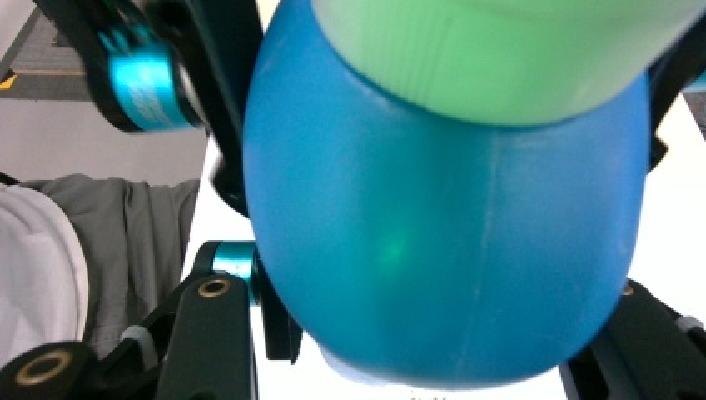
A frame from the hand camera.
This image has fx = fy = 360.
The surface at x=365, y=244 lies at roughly 0.048 m from the camera.
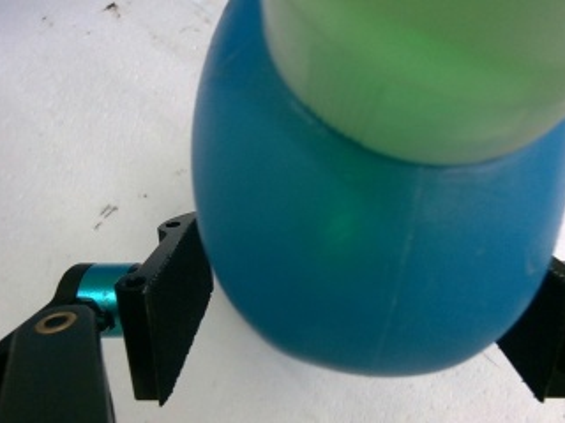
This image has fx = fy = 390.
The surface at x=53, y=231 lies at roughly 0.210 m from the camera.
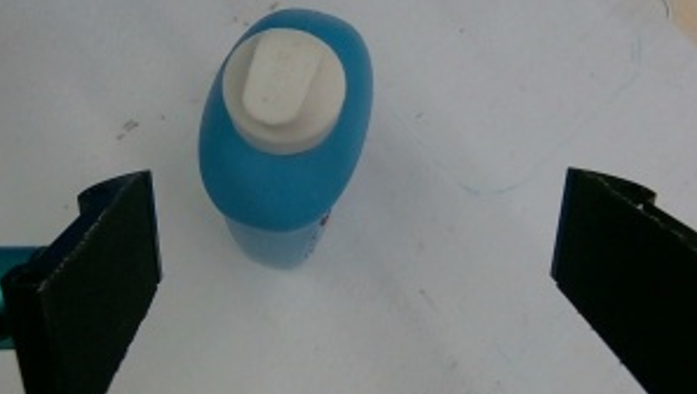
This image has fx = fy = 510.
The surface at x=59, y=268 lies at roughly 0.064 m from the camera.
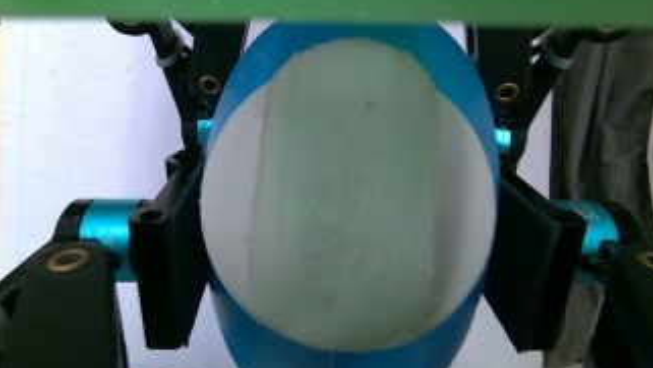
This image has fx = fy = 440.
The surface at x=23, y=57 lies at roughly 0.388 m from the camera.
